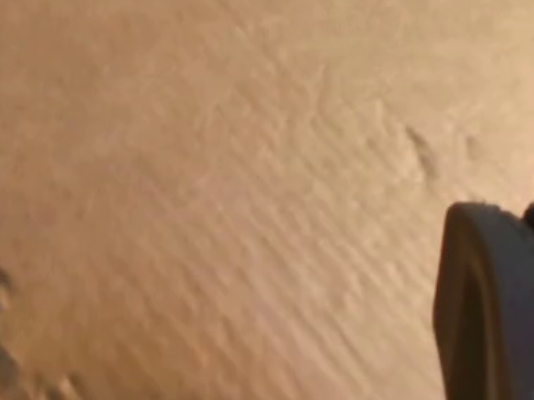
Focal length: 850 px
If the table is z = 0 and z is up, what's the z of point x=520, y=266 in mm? 48 mm
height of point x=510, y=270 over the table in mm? 47 mm
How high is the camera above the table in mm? 110 mm
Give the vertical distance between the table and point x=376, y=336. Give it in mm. 0 mm
